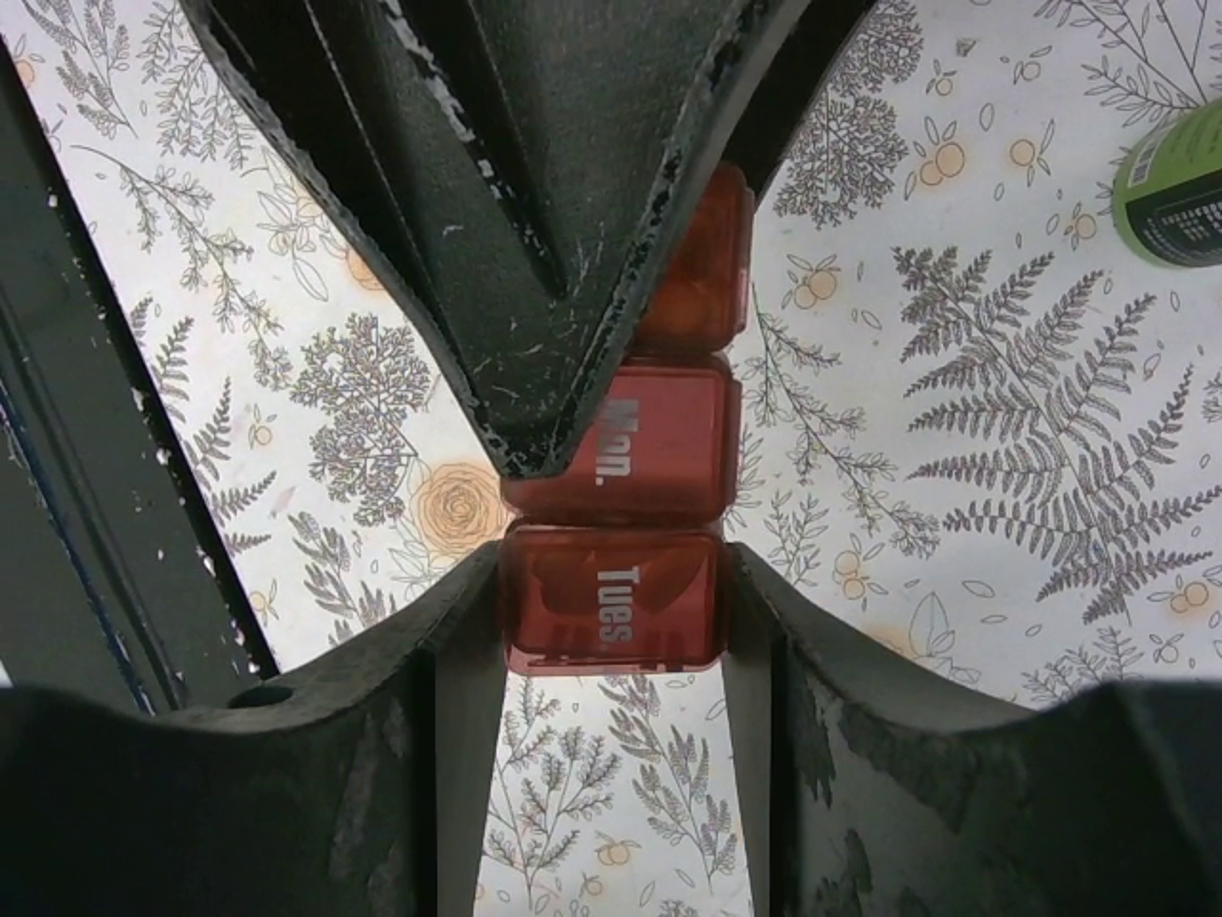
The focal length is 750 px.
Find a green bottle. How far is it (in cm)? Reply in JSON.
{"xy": [1169, 182], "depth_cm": 22.2}
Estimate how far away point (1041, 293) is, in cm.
26.3
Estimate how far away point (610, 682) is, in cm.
30.8
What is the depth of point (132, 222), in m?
0.306
